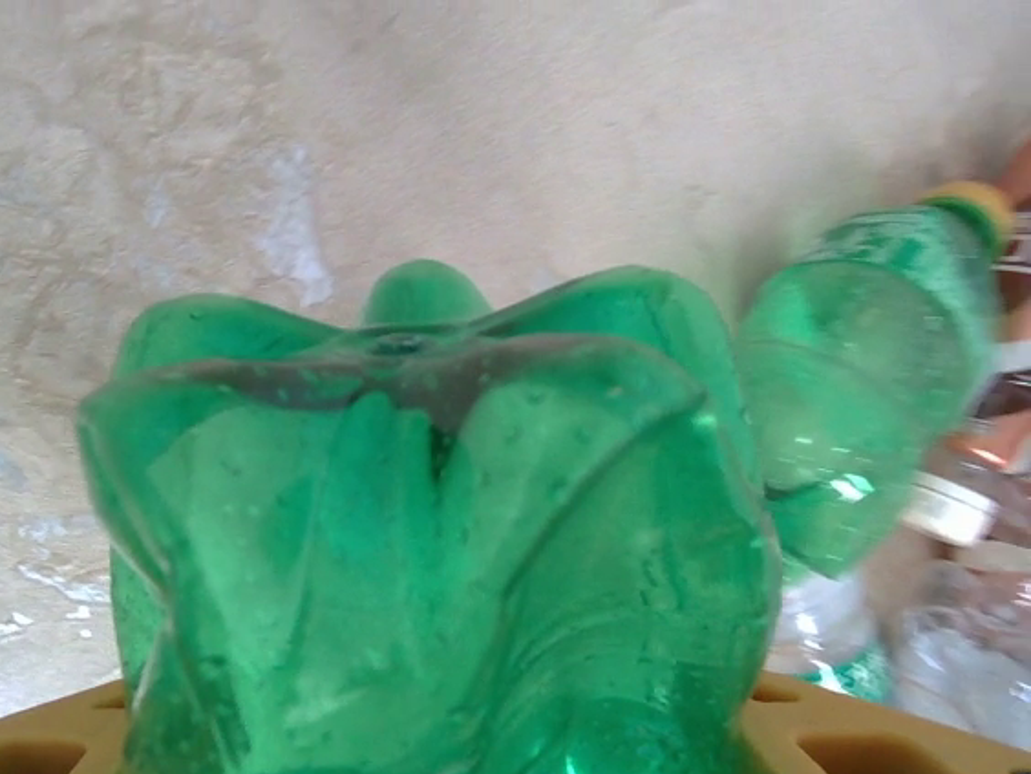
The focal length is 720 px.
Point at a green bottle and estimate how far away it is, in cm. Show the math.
Pixel: (867, 343)
Edge pixels: (755, 300), (955, 423)
Size in pixels = √((955 − 755)² + (423 − 300)²) = 235 px
True size ≈ 5.9 cm
Distance = focal length × true size ÷ size in pixels = 720 × 5.9 ÷ 235 = 18.1 cm
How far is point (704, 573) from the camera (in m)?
0.06
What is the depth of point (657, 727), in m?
0.06
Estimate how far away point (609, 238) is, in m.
0.20
